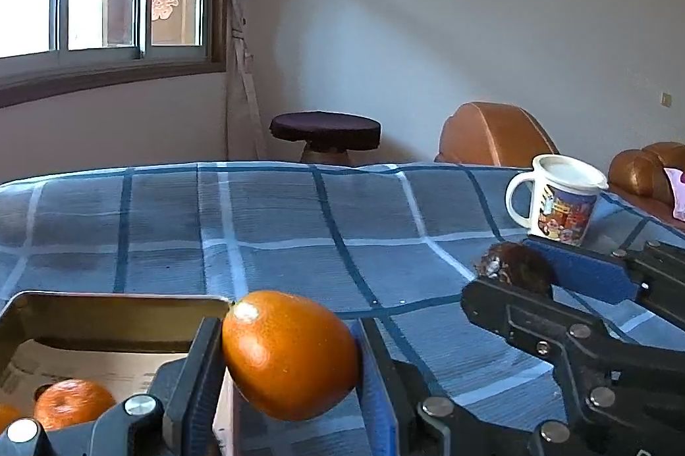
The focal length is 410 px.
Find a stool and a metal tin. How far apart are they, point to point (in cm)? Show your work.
Stool: pixel (324, 133), depth ≈ 209.4 cm
Metal tin: pixel (123, 301), depth ≈ 23.4 cm
Gap across the image ≈ 61.0 cm
Depth gap = 209.4 − 23.4 = 186.0 cm
Straight-line distance = √(gap across the image² + depth gap²) = √(61.0² + 186.0²) = 195.7 cm
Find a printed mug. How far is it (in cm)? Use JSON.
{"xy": [561, 202], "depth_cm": 37.6}
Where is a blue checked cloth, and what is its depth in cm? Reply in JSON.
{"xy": [281, 225], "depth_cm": 40.4}
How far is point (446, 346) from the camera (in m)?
0.27
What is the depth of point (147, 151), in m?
1.79
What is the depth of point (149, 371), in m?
0.23
